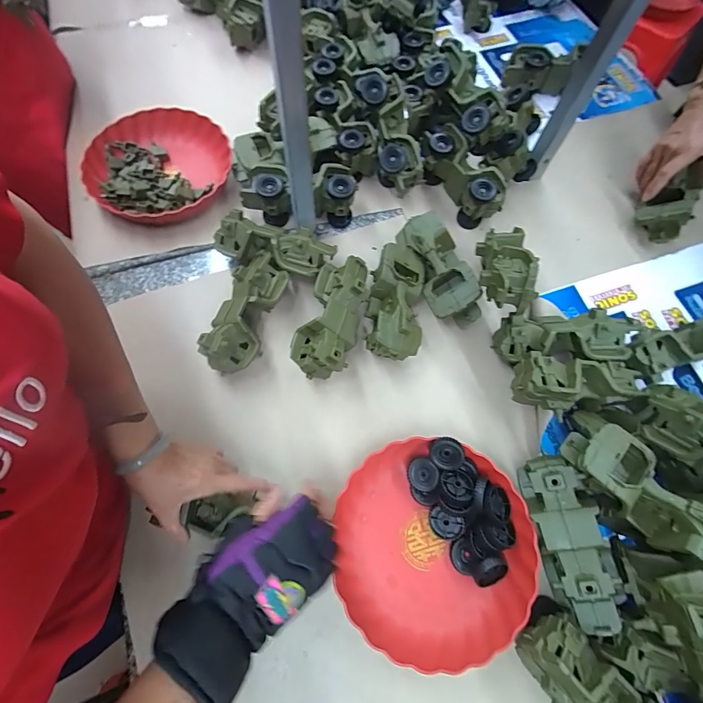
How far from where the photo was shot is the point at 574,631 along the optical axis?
0.41 metres

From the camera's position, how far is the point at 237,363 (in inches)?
20.65

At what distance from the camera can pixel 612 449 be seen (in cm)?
43.5

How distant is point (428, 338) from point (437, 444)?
0.18 metres

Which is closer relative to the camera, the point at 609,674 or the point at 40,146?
the point at 609,674

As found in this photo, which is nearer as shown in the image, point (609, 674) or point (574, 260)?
point (609, 674)

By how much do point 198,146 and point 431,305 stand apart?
543 millimetres

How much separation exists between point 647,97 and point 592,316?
66.2 centimetres

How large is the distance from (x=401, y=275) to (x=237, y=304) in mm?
246

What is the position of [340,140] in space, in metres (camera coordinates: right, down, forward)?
(-0.019, -0.361, 0.650)

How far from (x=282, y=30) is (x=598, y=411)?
59.0 centimetres

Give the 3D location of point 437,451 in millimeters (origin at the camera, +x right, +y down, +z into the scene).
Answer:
(111, 129, 490)

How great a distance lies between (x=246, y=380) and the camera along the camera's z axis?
0.58 meters

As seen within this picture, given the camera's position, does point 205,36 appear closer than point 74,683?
No

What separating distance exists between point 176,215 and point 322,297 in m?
0.32

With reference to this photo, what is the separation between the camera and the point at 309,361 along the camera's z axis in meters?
0.52

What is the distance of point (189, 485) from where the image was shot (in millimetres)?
413

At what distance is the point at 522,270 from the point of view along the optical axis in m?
0.51

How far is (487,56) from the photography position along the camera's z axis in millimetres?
867

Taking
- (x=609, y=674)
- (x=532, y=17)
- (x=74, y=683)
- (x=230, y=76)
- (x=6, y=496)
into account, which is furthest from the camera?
(x=532, y=17)

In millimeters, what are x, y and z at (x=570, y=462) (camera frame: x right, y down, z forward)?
(268, 136, 464)

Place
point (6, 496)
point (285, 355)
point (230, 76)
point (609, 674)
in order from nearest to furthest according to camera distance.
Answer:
point (6, 496), point (609, 674), point (285, 355), point (230, 76)

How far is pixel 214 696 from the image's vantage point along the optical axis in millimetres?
290
